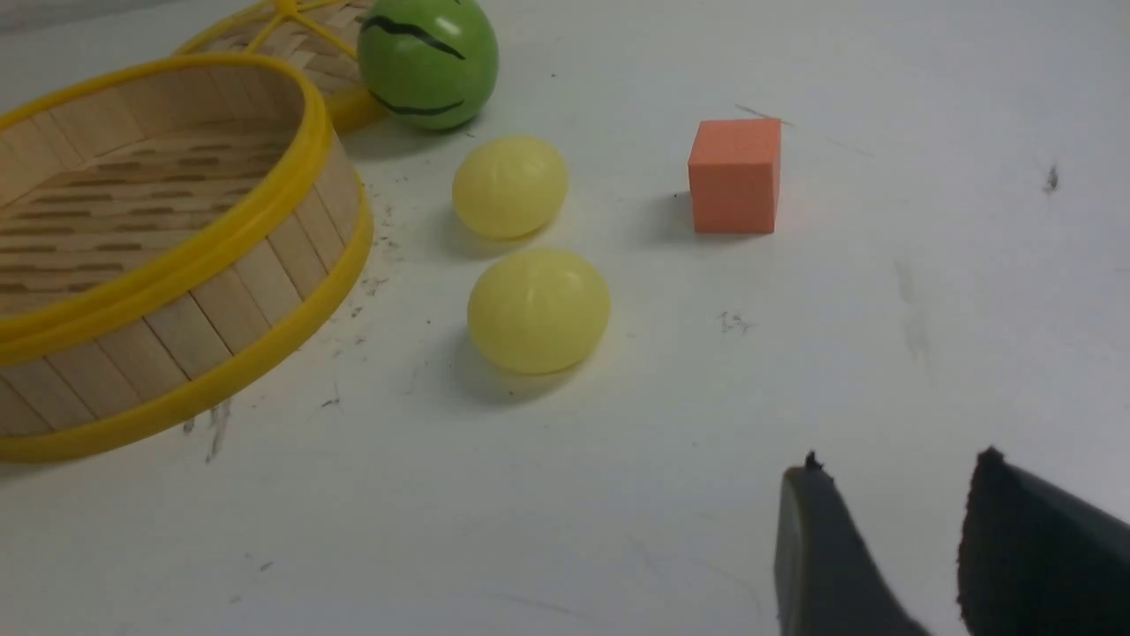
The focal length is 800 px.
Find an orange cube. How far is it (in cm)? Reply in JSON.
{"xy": [735, 153], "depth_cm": 32.0}
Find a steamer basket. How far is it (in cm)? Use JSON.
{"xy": [178, 328], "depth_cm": 30.3}
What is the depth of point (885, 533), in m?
0.23
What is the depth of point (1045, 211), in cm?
31.4
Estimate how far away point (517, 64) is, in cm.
49.8
